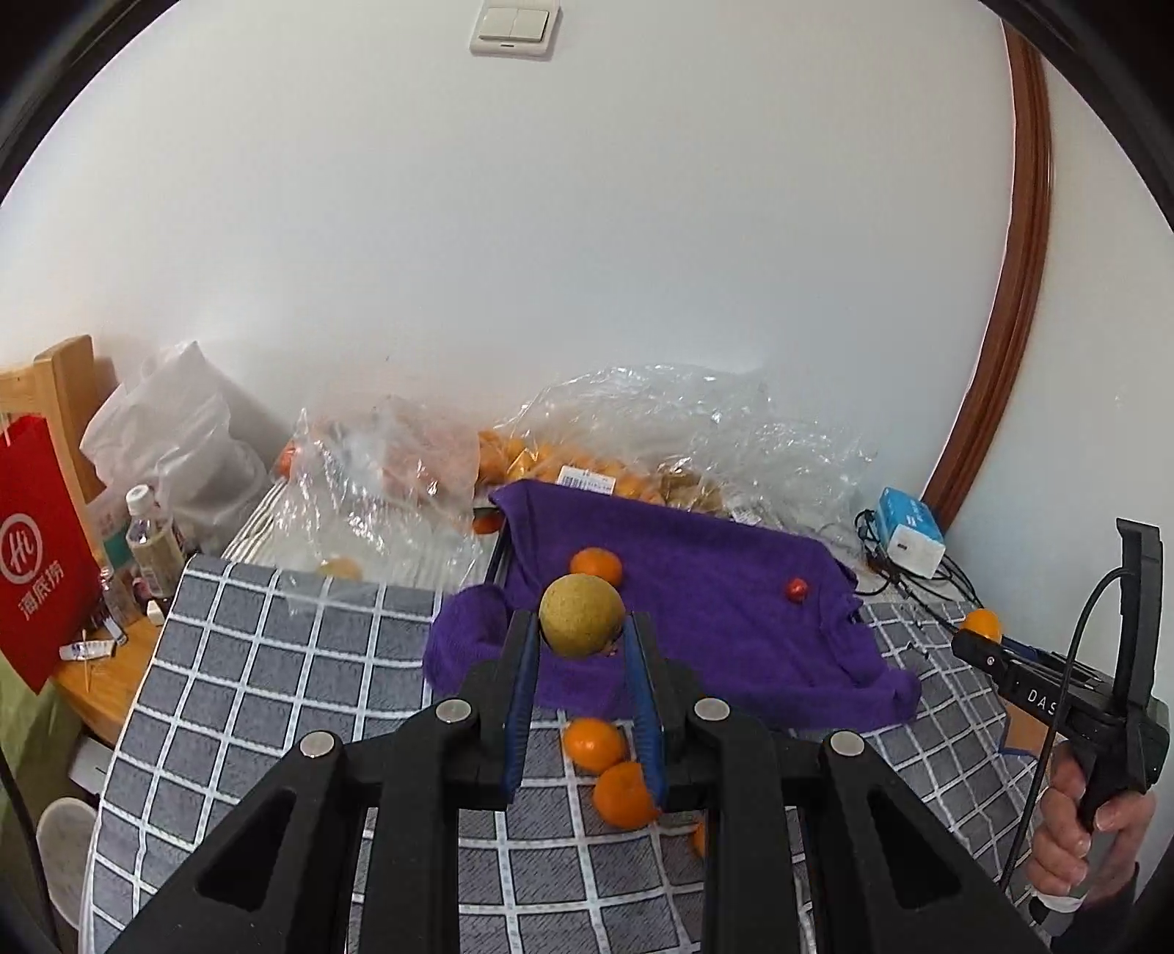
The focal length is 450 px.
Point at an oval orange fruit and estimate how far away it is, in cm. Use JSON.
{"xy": [621, 796], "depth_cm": 20.2}
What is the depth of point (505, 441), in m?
0.46
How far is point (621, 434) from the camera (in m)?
0.49
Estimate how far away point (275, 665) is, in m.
0.23
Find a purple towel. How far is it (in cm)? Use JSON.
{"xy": [711, 581], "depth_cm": 39.9}
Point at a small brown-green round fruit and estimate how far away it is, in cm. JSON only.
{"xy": [580, 610], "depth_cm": 11.7}
